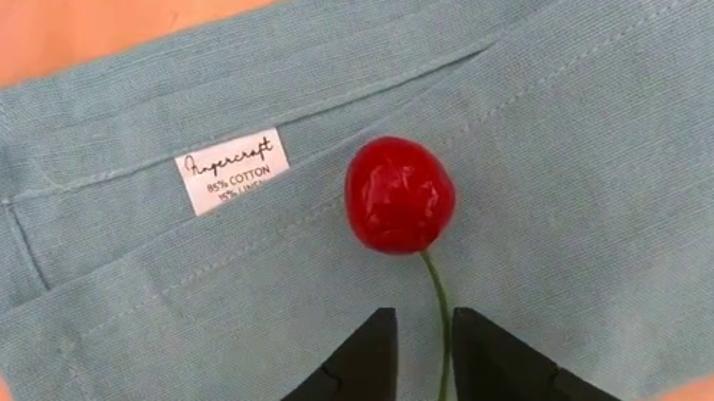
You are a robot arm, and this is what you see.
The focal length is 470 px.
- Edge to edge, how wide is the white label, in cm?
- My estimate is 1.2 cm.
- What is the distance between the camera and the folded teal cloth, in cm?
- It's 11.0 cm away.
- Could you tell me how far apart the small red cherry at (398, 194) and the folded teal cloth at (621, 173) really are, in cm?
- About 5.5 cm apart.
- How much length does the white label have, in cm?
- I'd say 2.5 cm.
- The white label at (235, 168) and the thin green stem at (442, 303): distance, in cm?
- The distance is about 6.0 cm.
